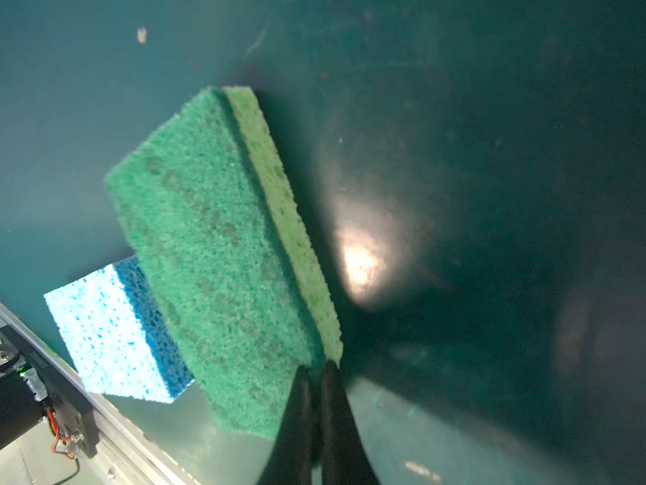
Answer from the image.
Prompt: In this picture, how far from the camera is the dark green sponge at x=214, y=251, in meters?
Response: I'd say 0.090 meters.

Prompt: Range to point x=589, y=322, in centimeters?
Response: About 7.1 centimeters from the camera.

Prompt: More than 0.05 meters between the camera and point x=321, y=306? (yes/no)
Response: yes

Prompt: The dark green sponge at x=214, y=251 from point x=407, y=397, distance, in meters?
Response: My estimate is 0.083 meters.

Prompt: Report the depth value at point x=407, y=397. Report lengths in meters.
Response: It's 0.101 meters away.

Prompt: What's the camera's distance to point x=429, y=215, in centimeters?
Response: About 7.9 centimeters from the camera.

